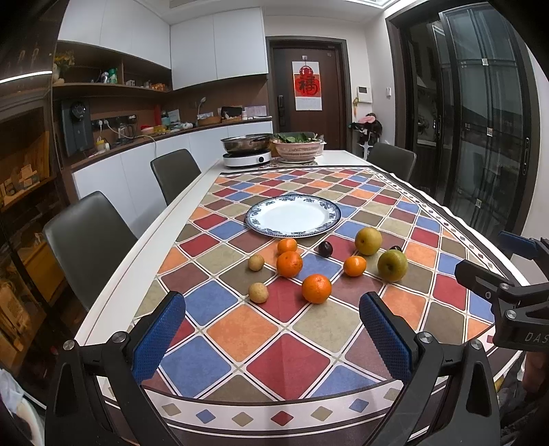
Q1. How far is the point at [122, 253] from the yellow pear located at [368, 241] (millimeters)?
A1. roughly 876mm

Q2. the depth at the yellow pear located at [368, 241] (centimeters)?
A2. roughly 32.5cm

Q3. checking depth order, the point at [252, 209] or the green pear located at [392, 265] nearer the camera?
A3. the green pear located at [392, 265]

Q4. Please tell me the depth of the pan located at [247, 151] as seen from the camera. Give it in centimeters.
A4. roughly 96.4cm

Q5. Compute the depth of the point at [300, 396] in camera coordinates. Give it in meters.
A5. roughly 0.162m

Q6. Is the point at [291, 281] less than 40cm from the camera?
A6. yes

